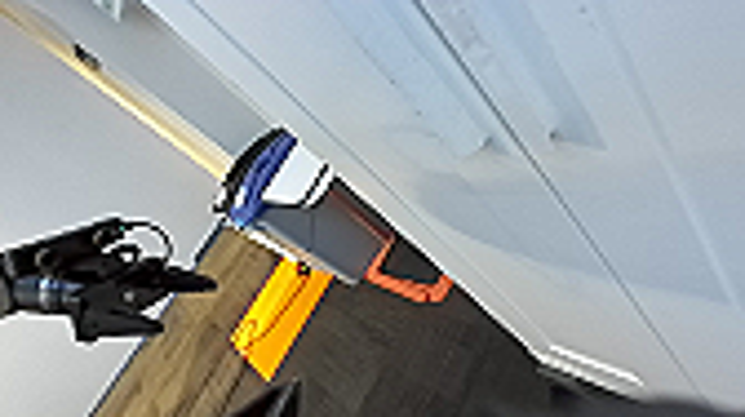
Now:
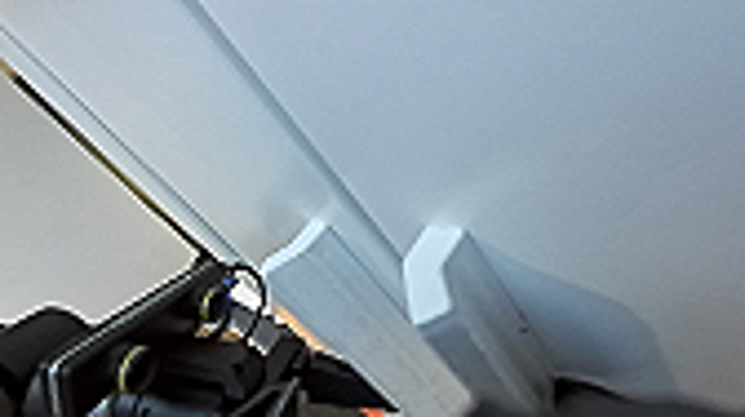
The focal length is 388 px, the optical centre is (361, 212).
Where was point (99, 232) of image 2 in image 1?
[130, 172]
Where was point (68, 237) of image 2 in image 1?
[104, 179]
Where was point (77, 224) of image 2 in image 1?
[109, 166]
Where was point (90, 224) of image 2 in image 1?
[121, 165]
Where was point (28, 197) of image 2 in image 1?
[61, 145]
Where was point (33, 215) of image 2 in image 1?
[69, 161]
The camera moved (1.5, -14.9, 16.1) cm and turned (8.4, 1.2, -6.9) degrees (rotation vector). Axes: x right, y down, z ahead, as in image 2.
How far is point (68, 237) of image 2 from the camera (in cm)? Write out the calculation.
Match in image 1: (104, 179)
Lens distortion: small
Corrected for the turn = (104, 179) rotated by (-8.4, -1.2, 6.9) degrees = (97, 204)
Parallax in y = 204 − 237 = -33 px
Pixels from centre = 204 − 212 = -8 px
Depth = (focal length × move down − pixels from centre × move ahead) ÷ parallax = (388 × (-14.9) − (-8) × 16.1) ÷ (-33) = (-5781.2 − (-128.8)) ÷ (-33) = -5652.4 ÷ (-33) = 171.3 cm
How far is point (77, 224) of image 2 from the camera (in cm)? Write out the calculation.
Match in image 1: (109, 166)
Lens distortion: small
Corrected for the turn = (109, 166) rotated by (-8.4, -1.2, 6.9) degrees = (104, 192)
Parallax in y = 192 − 224 = -32 px
Pixels from centre = 192 − 212 = -20 px
Depth = (focal length × move down − pixels from centre × move ahead) ÷ parallax = (388 × (-14.9) − (-20) × 16.1) ÷ (-32) = (-5781.2 − (-322)) ÷ (-32) = -5459.2 ÷ (-32) = 170.6 cm
